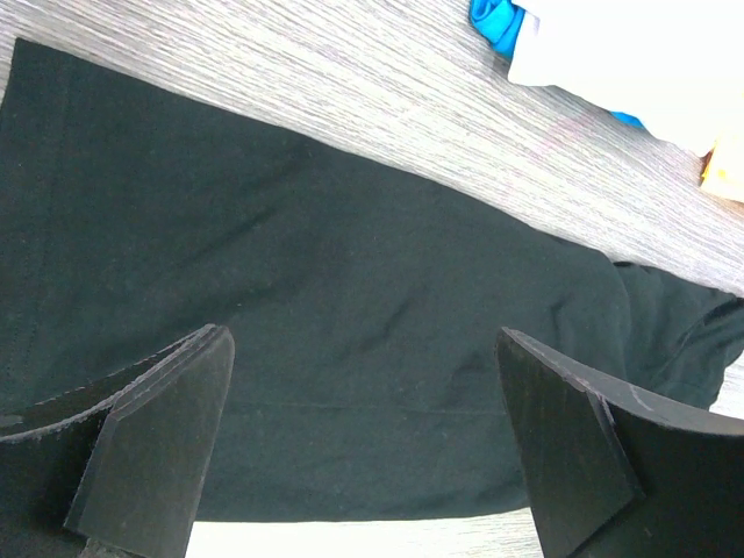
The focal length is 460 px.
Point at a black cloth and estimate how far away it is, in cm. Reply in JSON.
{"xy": [164, 214], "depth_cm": 20.8}
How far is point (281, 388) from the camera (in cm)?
24.9
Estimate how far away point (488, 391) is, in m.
0.317
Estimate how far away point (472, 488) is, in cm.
32.9
